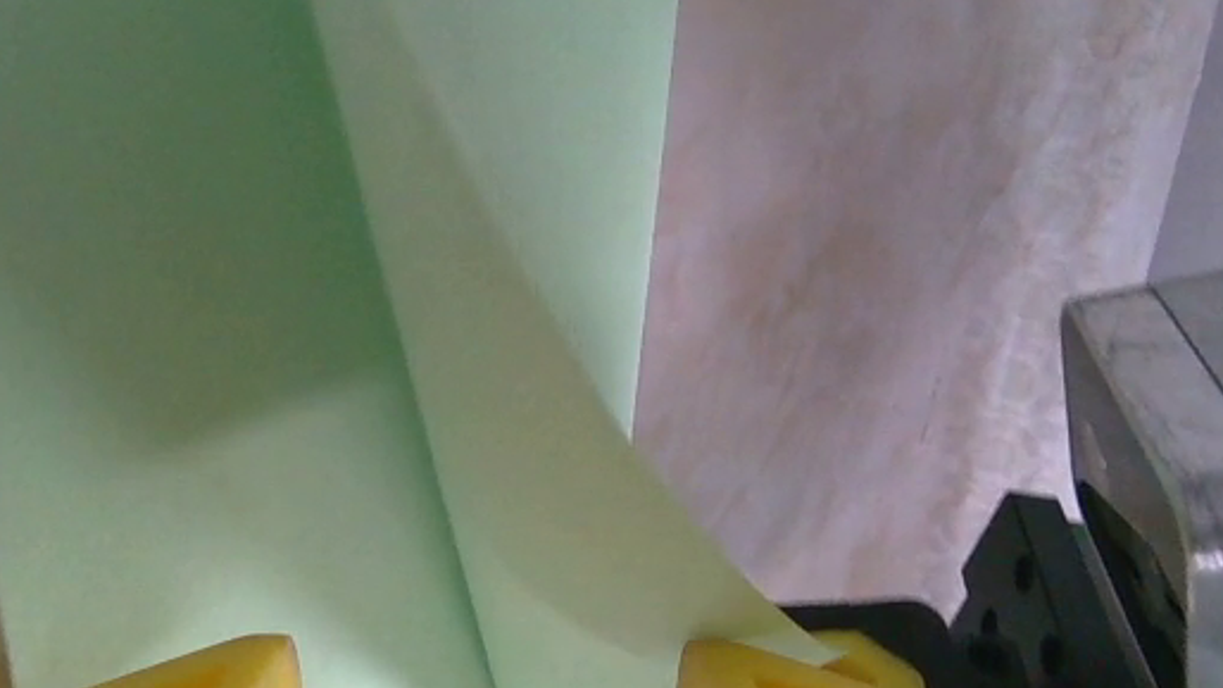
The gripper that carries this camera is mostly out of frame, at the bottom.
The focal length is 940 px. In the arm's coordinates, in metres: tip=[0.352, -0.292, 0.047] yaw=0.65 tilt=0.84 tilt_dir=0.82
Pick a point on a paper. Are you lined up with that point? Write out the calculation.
Paper: pixel (198, 424)
Spot straight below the gripper: (306, 574)
Offset right in the picture: about -0.012 m
Offset up in the picture: about 0.023 m
Picture right, in the arm's axes = (cos(yaw), sin(yaw)) = (cos(0.65), sin(0.65)) = (0.796, 0.605)
Picture up, in the arm's axes = (-sin(yaw), cos(yaw)) = (-0.605, 0.796)
Move = offset right * picture right + offset up * picture up = -0.012 * (0.796, 0.605) + 0.023 * (-0.605, 0.796) = (-0.023, 0.011) m
Target = tip + move = (0.352, -0.292) + (-0.023, 0.011) = (0.329, -0.281) m
Distance to move = sqrt((-0.023)^2 + 0.011^2) = 0.025 m
Lined up (within 0.02 m)? 0.025 >= 0.02, so no
